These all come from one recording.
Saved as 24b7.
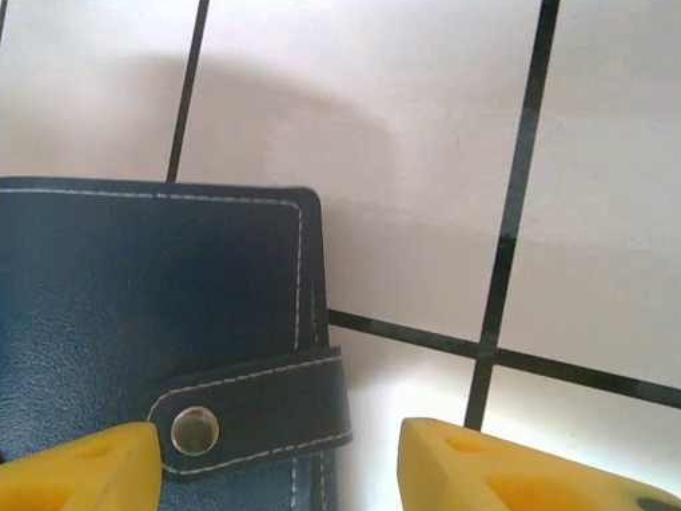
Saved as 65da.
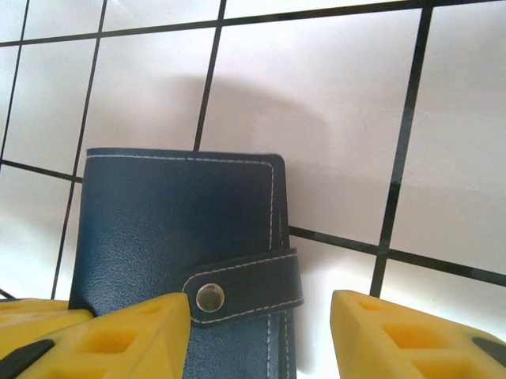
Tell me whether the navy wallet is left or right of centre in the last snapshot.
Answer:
left
